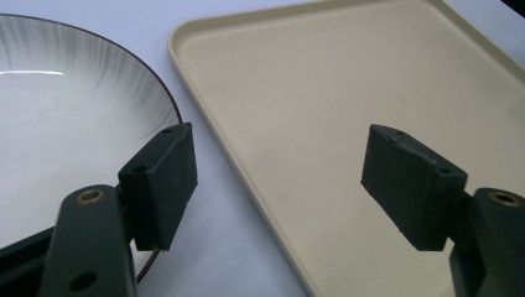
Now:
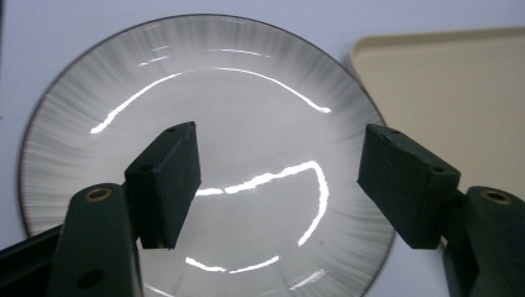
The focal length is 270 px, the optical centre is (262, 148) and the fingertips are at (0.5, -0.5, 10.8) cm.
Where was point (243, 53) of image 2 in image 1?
[20, 54]
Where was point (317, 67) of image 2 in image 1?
[111, 59]
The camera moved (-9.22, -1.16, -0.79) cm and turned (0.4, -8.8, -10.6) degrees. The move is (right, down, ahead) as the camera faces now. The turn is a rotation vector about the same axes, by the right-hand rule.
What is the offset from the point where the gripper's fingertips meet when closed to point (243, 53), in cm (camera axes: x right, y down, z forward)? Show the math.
In image 1: (20, 54)
Lens distortion: small
With the camera's turn undone = (20, 54) rotated by (-0.4, 8.8, 10.6) degrees = (104, 31)
Shift in x = 104 − 243 = -139 px
Pixels from centre = 104 − 262 = -158 px
Depth = (focal length × move right − pixels from centre × move ahead) ÷ shift = (270 × (-9.22) − (-158) × (-0.79)) ÷ (-139) = (-2489.4 − 124.82) ÷ (-139) = -2614.22 ÷ (-139) = 18.8 cm
Right of the camera = (x − centre x) × depth ÷ focal length = (243 − 262) × 18.8 ÷ 270 = -1.3 cm
Down from the camera = (y − centre y) × depth ÷ focal length = (53 − 148) × 18.8 ÷ 270 = -6.6 cm
Offset = (right, down, depth) − fingertips = (-1.3, -6.6, 18.8) − (0.5, -0.5, 10.8) = (-1.8, -6.1, 8.0) cm
Between the fingers? no
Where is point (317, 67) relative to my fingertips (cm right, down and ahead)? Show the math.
In image 1: (111, 59)
Lens distortion: small
With the camera's turn undone = (111, 59) rotated by (-0.4, 8.8, 10.6) degrees = (179, 46)
Shift in x = 179 − 317 = -138 px
Pixels from centre = 179 − 262 = -83 px
Depth = (focal length × move right − pixels from centre × move ahead) ÷ shift = (270 × (-9.22) − (-83) × (-0.79)) ÷ (-138) = (-2489.4 − 65.57) ÷ (-138) = -2554.97 ÷ (-138) = 18.5 cm
Right of the camera = (x − centre x) × depth ÷ focal length = (317 − 262) × 18.5 ÷ 270 = 3.8 cm
Down from the camera = (y − centre y) × depth ÷ focal length = (67 − 148) × 18.5 ÷ 270 = -5.5 cm
Offset = (right, down, depth) − fingertips = (3.8, -5.5, 18.5) − (0.5, -0.5, 10.8) = (3.3, -5.0, 7.7) cm
Between the fingers? no
